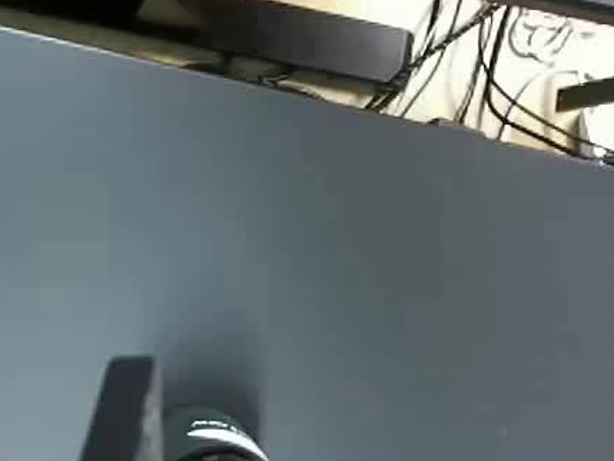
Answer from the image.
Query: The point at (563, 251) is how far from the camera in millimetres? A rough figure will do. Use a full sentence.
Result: From the look of it, the point at (563, 251) is 562mm from the camera.
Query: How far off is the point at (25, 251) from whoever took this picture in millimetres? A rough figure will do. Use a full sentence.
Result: From the look of it, the point at (25, 251) is 495mm from the camera.
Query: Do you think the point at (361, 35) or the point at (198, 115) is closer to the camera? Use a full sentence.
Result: Measured from the camera, the closer of the point at (361, 35) and the point at (198, 115) is the point at (198, 115).
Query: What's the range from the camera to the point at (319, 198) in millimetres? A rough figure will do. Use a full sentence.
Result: The camera is separated from the point at (319, 198) by 528mm.
